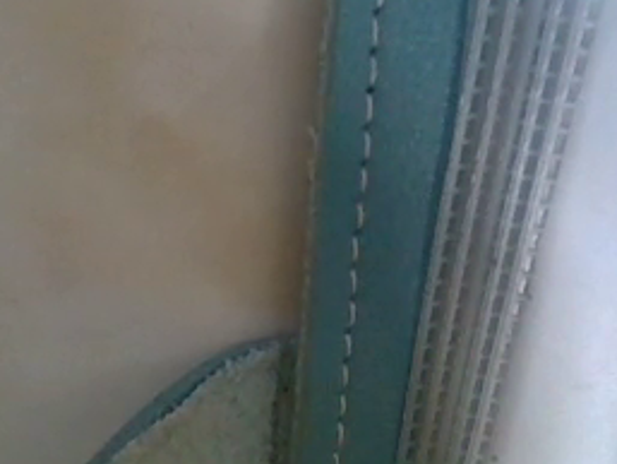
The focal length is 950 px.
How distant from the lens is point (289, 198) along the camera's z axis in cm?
8.0

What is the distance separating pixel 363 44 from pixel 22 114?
2.6 centimetres

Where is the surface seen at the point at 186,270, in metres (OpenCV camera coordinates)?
(-0.010, 0.003, 0.080)

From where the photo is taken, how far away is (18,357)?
7.9cm

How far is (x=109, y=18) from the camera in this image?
0.232ft

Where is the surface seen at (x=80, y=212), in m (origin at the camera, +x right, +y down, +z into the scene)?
(-0.018, -0.001, 0.076)

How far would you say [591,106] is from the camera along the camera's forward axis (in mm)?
71

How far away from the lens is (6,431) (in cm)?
8.2

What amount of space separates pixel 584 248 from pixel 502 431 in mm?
18

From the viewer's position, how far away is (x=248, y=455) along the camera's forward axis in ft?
0.284

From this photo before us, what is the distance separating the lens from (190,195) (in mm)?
78

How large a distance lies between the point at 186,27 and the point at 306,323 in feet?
0.085

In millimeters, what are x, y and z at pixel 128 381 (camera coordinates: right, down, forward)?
(-15, 13, 83)

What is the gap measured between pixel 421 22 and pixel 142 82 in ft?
0.071

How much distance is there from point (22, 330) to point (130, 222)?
0.012 meters

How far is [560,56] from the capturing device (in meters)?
0.070

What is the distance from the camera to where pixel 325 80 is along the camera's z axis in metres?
0.074
